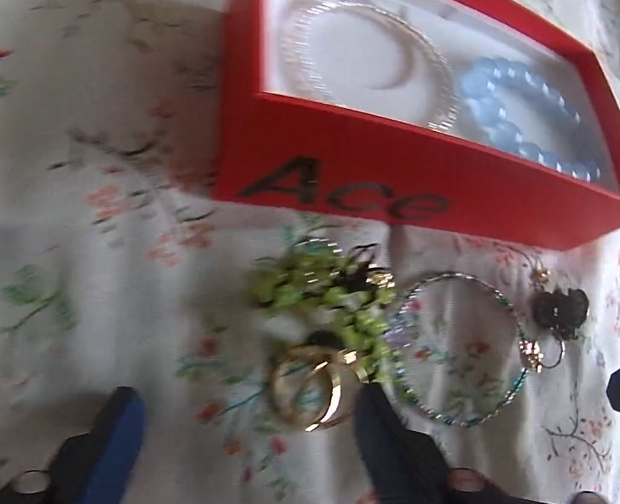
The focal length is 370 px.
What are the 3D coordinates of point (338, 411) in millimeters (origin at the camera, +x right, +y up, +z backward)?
(10, -51, -137)

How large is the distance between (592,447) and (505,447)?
0.067 m

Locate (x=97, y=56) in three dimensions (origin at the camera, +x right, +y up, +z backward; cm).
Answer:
(-7.3, 7.0, -13.4)

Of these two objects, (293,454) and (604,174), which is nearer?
(293,454)

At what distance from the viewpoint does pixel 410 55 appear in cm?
15.4

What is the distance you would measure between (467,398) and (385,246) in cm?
6.7

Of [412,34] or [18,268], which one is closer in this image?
[18,268]

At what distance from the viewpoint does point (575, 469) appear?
16.2cm

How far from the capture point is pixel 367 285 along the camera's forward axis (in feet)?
0.460

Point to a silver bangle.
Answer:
[366, 64]

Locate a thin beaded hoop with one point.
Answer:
(458, 348)

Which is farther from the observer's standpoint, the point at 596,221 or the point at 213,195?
the point at 596,221

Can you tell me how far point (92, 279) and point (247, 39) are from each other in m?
0.080

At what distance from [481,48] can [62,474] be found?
0.207 m

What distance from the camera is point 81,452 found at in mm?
75

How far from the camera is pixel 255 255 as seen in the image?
14.2 centimetres

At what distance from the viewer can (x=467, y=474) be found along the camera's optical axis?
81 mm

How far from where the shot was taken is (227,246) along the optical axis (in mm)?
139

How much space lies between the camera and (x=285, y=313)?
13.9 centimetres
